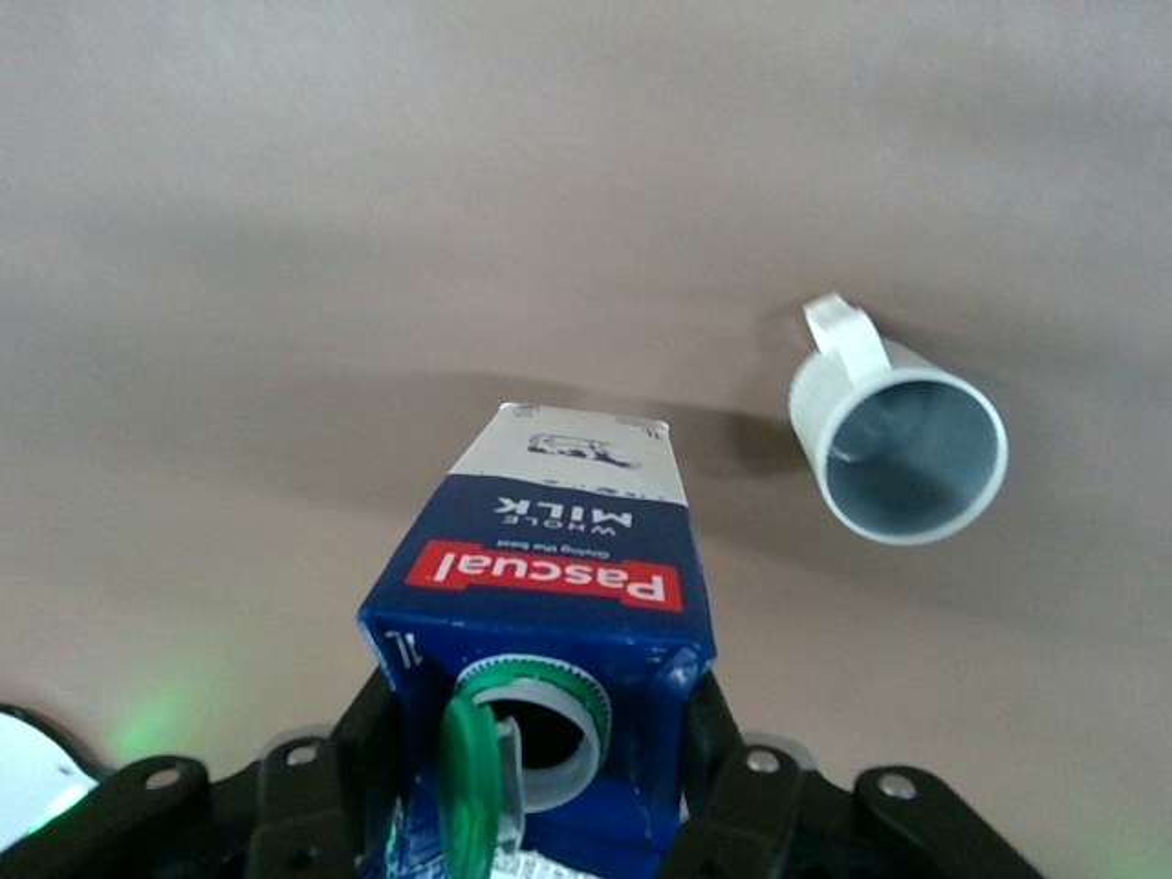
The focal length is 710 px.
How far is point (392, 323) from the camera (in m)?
0.416
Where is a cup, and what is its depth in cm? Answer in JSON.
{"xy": [905, 444], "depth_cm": 40.1}
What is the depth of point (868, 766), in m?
0.496
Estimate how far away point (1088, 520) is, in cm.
41.8
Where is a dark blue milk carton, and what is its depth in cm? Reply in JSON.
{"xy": [535, 621], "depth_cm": 13.6}
